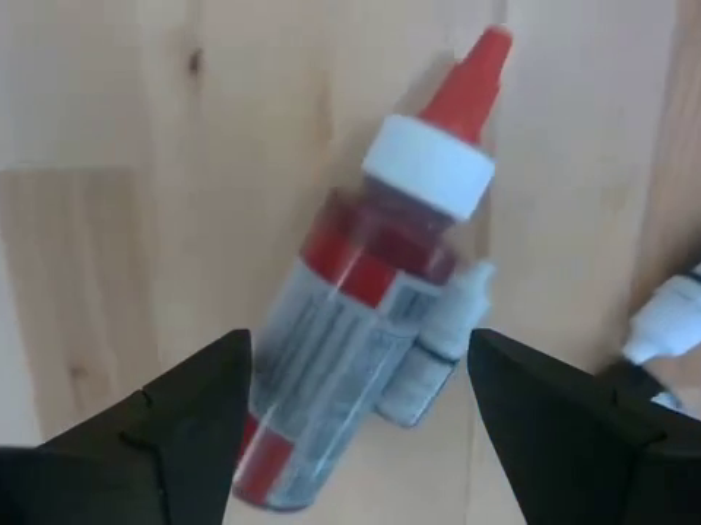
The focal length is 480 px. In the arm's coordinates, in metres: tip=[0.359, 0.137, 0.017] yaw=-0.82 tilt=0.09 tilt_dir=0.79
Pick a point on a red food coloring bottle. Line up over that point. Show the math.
Red food coloring bottle: at (351, 312)
Where the gripper would land: (361, 346)
Offset right in the picture ≈ -0.003 m
Offset up in the picture ≈ 0.010 m
Picture right, in the arm's axes = (cos(yaw), sin(yaw)) = (cos(-0.82), sin(-0.82)) = (0.682, -0.731)
Picture up, in the arm's axes = (-sin(yaw), cos(yaw)) = (0.731, 0.682)
Move = offset right * picture right + offset up * picture up = -0.003 * (0.682, -0.731) + 0.010 * (0.731, 0.682) = (0.005, 0.009) m
Goal = tip + move = (0.359, 0.137) + (0.005, 0.009) = (0.364, 0.146) m
Length of the move = sqrt(0.005^2 + 0.009^2) = 0.010 m
Lined up to begin with (within 0.02 m)? 0.010 < 0.02, so yes
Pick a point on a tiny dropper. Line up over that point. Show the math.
Tiny dropper: at (438, 350)
Where the gripper would land: (361, 346)
Offset right in the picture ≈ 0.021 m
Offset up in the picture ≈ -0.006 m
Picture right, in the arm's axes = (cos(yaw), sin(yaw)) = (cos(-0.82), sin(-0.82)) = (0.682, -0.731)
Picture up, in the arm's axes = (-sin(yaw), cos(yaw)) = (0.731, 0.682)
Move = offset right * picture right + offset up * picture up = 0.021 * (0.682, -0.731) + (-0.006) * (0.731, 0.682) = (0.010, -0.019) m
Goal = tip + move = (0.359, 0.137) + (0.010, -0.019) = (0.369, 0.118) m
Length of the move = sqrt(0.010^2 + (-0.019)^2) = 0.021 m
Lined up to begin with (within 0.02 m)? 0.021 >= 0.02, so no
